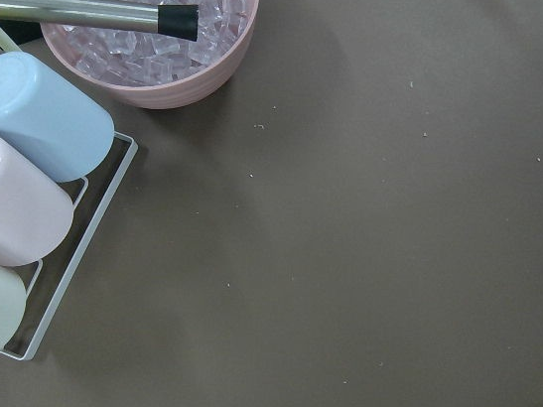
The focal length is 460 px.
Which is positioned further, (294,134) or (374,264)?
(294,134)

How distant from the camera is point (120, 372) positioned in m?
0.40

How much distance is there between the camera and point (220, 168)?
46.2cm

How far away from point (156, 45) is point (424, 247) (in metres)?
0.32

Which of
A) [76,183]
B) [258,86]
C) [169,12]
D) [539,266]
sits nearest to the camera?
[169,12]

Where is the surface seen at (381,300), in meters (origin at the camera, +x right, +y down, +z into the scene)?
(0.100, 0.088, 0.415)

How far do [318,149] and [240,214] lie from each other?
103 mm

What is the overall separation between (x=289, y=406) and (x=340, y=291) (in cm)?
10.8

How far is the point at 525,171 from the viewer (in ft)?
1.48

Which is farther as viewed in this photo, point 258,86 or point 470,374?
point 258,86

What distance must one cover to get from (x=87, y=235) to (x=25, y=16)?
0.636ft

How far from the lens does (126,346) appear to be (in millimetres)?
409

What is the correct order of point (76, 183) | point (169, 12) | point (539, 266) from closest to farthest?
point (169, 12)
point (539, 266)
point (76, 183)

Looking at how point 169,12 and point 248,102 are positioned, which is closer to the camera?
point 169,12

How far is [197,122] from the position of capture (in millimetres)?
480

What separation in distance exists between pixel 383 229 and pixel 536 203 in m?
0.15

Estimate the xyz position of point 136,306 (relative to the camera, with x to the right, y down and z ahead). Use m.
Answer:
(-0.123, 0.094, 0.421)

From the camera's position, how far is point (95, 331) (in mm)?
415

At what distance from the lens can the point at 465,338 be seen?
402 mm

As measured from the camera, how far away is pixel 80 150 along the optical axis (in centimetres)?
35.8

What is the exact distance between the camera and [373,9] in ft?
1.70

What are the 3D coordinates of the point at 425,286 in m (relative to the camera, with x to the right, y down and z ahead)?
(0.140, 0.076, 0.417)

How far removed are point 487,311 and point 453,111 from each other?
7.95 inches
